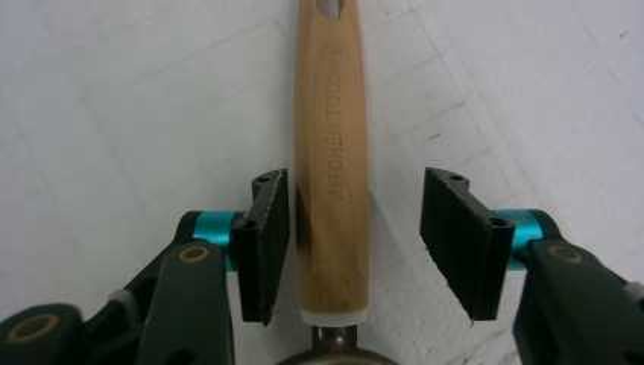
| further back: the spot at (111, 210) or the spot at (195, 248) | The spot at (111, 210). |
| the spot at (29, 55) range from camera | 111 mm. |
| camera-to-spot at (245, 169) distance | 112 mm. |
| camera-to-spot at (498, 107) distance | 120 mm. |
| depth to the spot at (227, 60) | 115 mm. |
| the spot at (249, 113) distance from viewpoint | 114 mm. |
